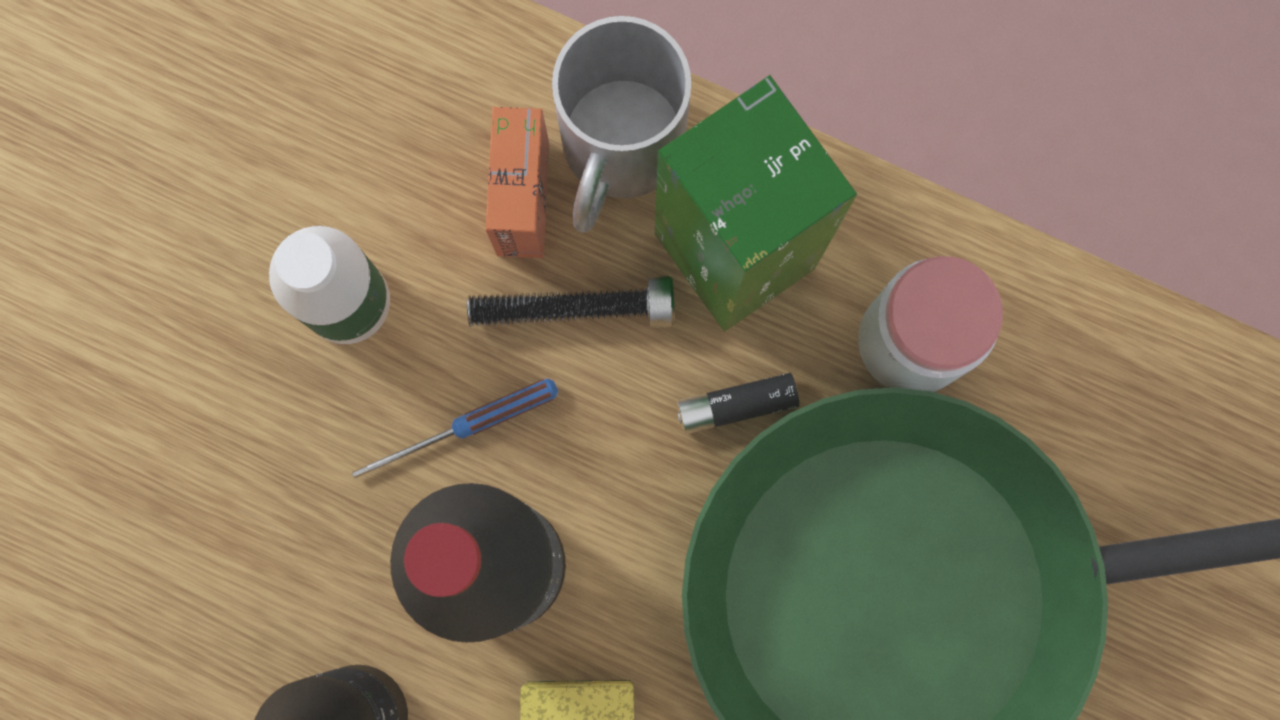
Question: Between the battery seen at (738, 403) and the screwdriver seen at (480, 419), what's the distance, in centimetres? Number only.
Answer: 15.2

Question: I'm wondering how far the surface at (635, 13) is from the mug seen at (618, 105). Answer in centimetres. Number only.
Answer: 79.8

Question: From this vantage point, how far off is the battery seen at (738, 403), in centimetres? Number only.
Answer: 96.6

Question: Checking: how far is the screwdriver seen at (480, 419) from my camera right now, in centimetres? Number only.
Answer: 97.3

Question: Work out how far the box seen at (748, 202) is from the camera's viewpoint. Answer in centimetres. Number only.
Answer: 80.0

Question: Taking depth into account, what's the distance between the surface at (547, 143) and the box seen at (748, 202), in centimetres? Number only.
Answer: 22.4

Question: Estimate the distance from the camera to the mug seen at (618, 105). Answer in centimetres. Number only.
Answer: 100.7

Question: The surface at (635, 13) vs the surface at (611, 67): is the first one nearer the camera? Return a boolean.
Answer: false

